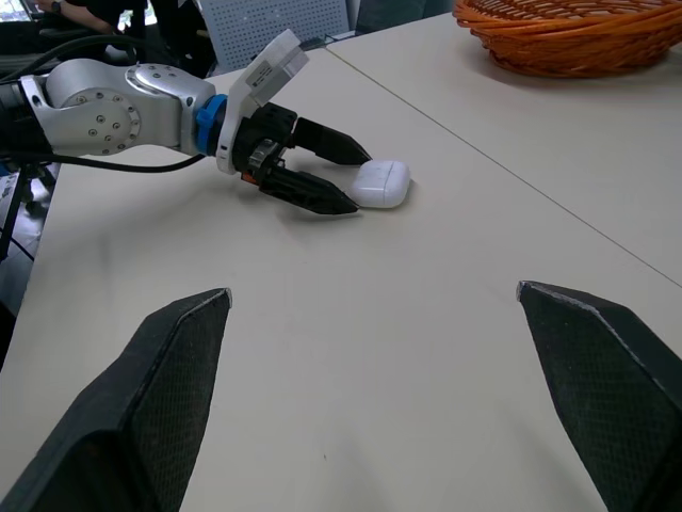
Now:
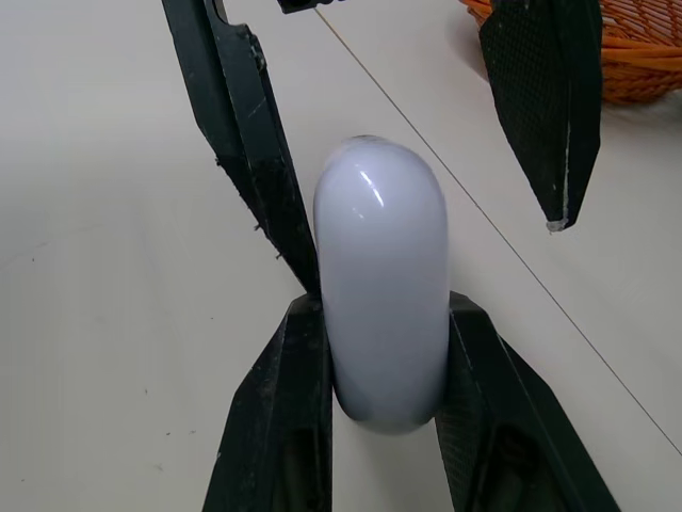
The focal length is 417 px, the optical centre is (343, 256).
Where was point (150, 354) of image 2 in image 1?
[263, 291]
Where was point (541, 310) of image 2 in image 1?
[559, 226]
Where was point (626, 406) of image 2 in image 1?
[641, 279]
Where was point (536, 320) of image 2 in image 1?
[555, 233]
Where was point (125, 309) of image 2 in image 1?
[241, 268]
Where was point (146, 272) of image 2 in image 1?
[251, 246]
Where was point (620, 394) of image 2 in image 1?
[635, 272]
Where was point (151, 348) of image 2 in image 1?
[263, 287]
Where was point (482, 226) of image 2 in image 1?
[502, 179]
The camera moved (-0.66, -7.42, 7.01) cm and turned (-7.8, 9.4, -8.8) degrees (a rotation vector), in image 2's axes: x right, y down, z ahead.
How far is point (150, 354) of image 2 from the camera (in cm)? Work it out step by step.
Same point in image 1: (263, 291)
Lens distortion: small
Corrected for the turn = (263, 291) rotated by (7.8, -9.4, 8.8) degrees = (189, 216)
Disparity in y = 216 - 354 = -138 px
Pixels from centre = 216 - 256 = -40 px
Depth = (focal length * move down - pixels from centre * move ahead) / disparity = (417 * (-7.42) - (-40) * 7.01) / (-138) = (-3094.14 - (-280.4)) / (-138) = -2813.74 / (-138) = 20.4 cm
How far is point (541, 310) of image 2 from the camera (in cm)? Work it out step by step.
Same point in image 1: (559, 226)
Lens distortion: small
Corrected for the turn = (559, 226) rotated by (7.8, -9.4, 8.8) degrees = (487, 199)
Disparity in y = 199 - 310 = -111 px
Pixels from centre = 199 - 256 = -57 px
Depth = (focal length * move down - pixels from centre * move ahead) / disparity = (417 * (-7.42) - (-57) * 7.01) / (-111) = (-3094.14 - (-399.57)) / (-111) = -2694.57 / (-111) = 24.3 cm
